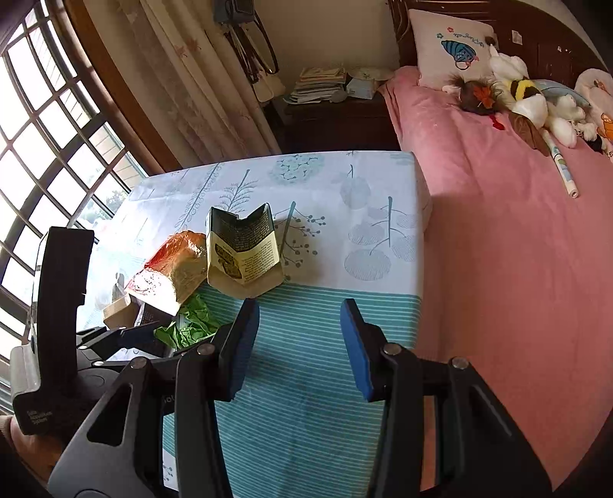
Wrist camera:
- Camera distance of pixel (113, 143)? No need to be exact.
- 616 millimetres
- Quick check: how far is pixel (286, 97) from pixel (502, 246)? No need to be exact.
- 982 millimetres
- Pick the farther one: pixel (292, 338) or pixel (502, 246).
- pixel (502, 246)
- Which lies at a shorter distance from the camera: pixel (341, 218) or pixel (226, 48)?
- pixel (341, 218)
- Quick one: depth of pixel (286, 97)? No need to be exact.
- 908 millimetres
